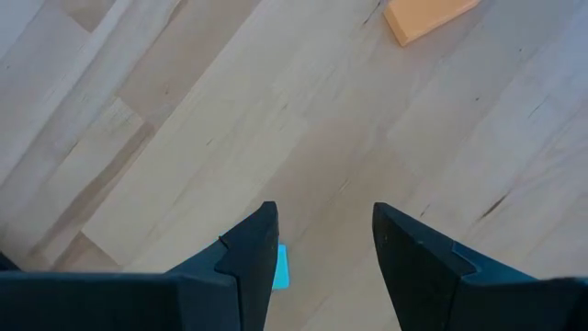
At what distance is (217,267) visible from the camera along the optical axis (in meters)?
0.062

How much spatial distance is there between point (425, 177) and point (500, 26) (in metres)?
0.129

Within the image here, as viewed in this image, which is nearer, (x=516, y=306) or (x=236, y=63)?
(x=516, y=306)

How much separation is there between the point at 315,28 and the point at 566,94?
7.71 inches

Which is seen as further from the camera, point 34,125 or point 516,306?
point 34,125

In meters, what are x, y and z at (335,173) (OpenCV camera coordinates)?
(0.030, 0.004, 0.230)

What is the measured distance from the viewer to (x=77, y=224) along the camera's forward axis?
23.8 cm

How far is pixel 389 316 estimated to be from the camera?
22.8 cm

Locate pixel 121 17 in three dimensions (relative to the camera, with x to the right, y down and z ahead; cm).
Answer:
(-14.1, -12.1, 23.8)

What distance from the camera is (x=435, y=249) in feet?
0.236

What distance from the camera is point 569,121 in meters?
0.222

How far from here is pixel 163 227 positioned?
23.5 centimetres

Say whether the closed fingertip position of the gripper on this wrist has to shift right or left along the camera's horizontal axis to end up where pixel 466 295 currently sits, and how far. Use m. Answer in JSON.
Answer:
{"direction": "right", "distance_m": 0.023}

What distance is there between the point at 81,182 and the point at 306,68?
20.3cm

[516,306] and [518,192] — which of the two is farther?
[518,192]

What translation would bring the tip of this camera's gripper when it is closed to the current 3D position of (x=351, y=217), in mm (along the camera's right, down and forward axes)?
(32, 19, 120)

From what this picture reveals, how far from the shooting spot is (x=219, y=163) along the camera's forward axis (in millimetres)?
234

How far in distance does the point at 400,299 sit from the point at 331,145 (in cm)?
15.5

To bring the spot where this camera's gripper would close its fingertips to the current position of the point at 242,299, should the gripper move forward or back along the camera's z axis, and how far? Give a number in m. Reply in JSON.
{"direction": "back", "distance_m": 0.043}

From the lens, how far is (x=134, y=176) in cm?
23.7

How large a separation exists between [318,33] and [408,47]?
70mm

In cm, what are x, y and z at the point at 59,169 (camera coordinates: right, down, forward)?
(-19.3, 0.1, 23.9)

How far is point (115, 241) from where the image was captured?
0.777 ft

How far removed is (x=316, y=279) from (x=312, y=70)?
0.533ft

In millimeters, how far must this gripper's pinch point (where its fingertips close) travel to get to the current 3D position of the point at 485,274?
57
